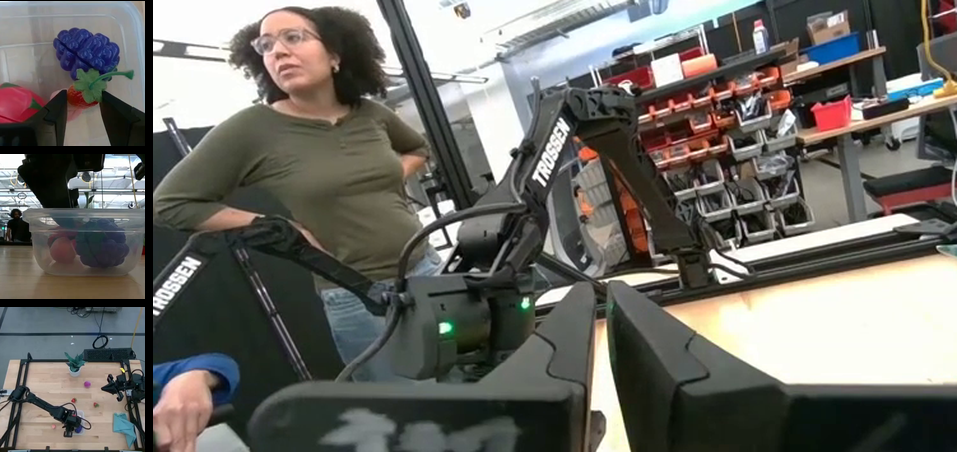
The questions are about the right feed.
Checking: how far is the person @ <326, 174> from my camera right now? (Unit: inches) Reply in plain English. The distance from the camera to the person @ <326, 174> is 33.8 inches.
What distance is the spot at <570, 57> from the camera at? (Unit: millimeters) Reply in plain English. The spot at <570, 57> is at a depth of 4535 millimeters.
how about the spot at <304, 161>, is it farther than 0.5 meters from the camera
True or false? True
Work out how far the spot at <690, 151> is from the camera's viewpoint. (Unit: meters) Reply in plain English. The depth of the spot at <690, 151> is 2.047 meters.
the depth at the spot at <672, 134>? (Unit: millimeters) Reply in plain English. Seen from the camera, the spot at <672, 134> lies at a depth of 2097 millimeters.
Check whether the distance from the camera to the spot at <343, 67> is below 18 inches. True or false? False
